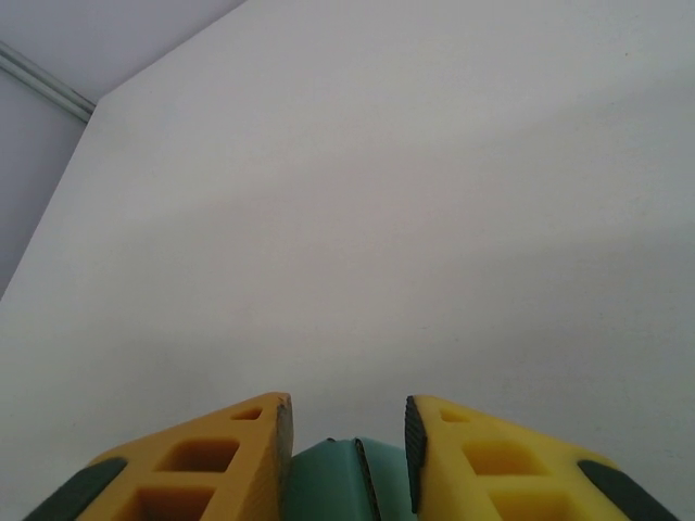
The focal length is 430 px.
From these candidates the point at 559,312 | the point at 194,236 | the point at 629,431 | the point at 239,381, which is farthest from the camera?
the point at 194,236

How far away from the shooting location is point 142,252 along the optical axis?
0.40 m

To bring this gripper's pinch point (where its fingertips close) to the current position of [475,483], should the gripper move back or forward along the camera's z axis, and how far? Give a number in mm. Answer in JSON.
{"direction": "back", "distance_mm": 34}

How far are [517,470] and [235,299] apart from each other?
248 mm

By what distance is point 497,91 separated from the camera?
241mm

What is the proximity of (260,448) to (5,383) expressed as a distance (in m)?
0.53

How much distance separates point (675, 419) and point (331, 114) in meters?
0.28

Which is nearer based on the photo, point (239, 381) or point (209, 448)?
point (209, 448)

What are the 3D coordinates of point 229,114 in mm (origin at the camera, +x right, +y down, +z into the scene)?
(-120, -145, 420)

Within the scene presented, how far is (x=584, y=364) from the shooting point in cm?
16.1

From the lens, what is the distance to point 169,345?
1.031ft

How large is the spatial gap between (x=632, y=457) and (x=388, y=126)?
220mm

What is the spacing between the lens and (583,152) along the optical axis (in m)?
0.20

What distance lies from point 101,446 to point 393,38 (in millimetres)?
375

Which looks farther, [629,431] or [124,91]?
[124,91]

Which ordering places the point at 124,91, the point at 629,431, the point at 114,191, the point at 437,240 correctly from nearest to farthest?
the point at 629,431 → the point at 437,240 → the point at 114,191 → the point at 124,91

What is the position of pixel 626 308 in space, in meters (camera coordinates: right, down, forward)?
(0.105, 0.019, 0.160)

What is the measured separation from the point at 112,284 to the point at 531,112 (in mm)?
390

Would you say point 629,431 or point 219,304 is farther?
point 219,304

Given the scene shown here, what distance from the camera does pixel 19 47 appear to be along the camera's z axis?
625mm

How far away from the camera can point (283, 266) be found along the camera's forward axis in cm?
28.0

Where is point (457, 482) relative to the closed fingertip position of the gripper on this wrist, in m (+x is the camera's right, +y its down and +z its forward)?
(0.014, -0.004, -0.034)

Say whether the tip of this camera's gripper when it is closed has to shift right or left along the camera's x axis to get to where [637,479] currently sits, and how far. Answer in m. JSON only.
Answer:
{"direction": "right", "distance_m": 0.094}

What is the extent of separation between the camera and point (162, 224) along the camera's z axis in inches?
15.89

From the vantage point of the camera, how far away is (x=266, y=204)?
320 mm

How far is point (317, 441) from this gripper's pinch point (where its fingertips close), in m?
0.13

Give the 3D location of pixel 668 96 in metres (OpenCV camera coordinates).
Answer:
(0.141, -0.072, 0.186)
